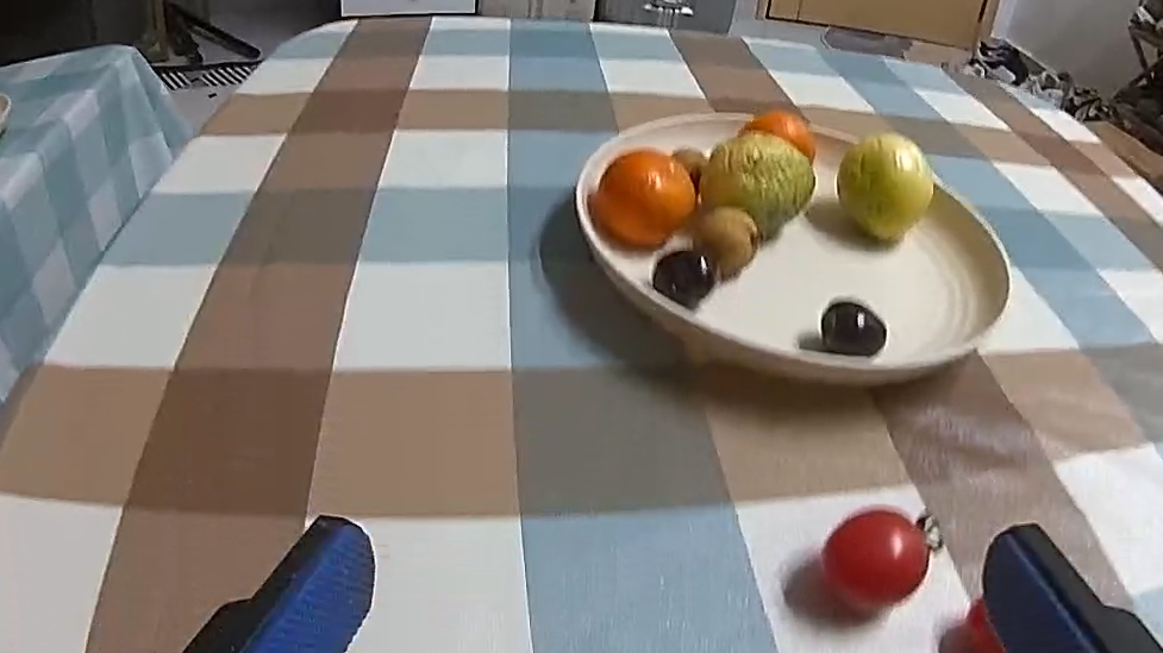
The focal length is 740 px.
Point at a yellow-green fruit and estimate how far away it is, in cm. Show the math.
Location: (757, 175)
Endpoints: (710, 155), (806, 205)
Span in pixels = √((806 - 710)² + (205 - 155)²) = 108 px
Actual span ≈ 4.8 cm
Distance from the camera = focal length × actual span / span in pixels = 740 × 4.8 / 108 = 32.9 cm
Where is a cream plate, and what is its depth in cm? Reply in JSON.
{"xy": [936, 288], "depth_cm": 33.0}
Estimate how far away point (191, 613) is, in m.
0.157
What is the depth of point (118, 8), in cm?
143.8
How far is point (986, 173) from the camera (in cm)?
46.1
